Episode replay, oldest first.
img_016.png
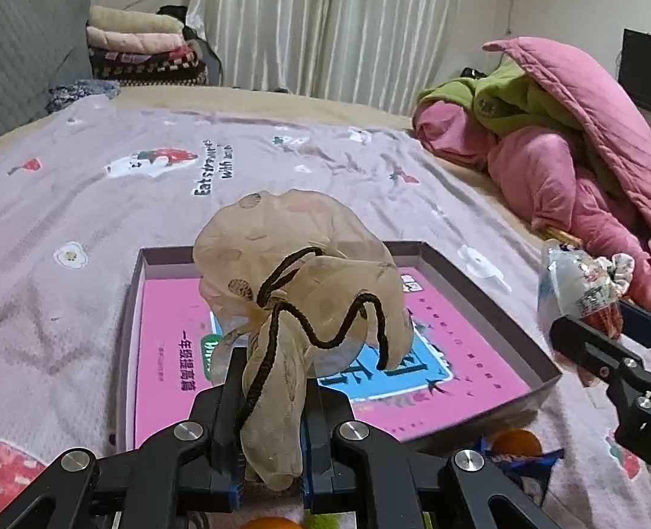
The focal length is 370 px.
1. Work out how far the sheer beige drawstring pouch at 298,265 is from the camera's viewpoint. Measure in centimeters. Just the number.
10.6
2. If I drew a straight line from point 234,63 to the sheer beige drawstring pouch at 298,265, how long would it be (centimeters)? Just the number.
280.0
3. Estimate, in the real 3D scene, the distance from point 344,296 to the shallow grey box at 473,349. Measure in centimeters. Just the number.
24.2
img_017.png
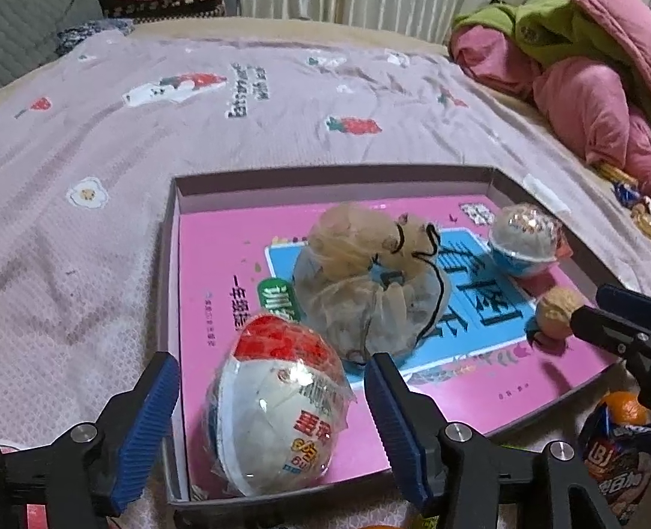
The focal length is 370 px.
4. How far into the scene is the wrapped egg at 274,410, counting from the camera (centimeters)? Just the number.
10.8
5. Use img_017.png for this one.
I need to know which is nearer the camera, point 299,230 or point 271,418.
point 271,418
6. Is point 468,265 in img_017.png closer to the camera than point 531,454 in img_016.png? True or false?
false
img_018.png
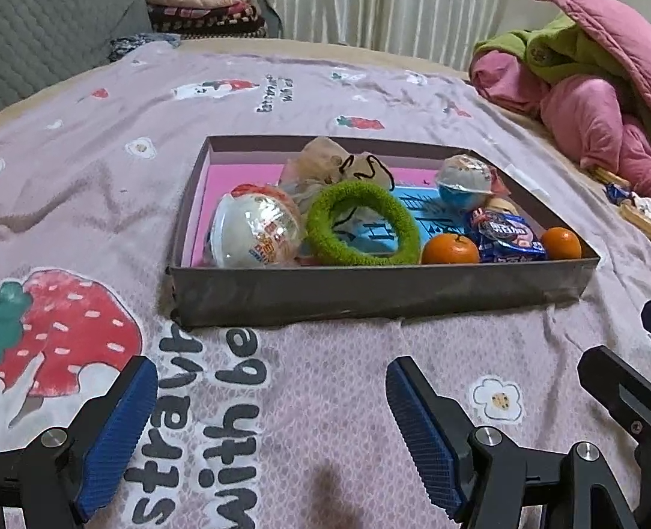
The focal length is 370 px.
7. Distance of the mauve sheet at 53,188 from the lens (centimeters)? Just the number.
26.9
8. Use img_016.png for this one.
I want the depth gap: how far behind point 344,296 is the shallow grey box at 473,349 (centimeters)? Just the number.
19.7
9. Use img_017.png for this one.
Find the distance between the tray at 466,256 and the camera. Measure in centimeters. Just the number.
26.4
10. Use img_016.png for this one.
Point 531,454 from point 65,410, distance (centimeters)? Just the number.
29.3
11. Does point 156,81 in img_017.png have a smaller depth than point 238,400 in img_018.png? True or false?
false
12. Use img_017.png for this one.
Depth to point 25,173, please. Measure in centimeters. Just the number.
26.0
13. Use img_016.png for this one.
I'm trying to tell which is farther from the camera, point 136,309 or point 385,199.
point 385,199
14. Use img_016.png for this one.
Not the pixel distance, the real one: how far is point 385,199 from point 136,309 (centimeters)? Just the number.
44.5
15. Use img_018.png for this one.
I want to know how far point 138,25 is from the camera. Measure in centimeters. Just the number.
125.2
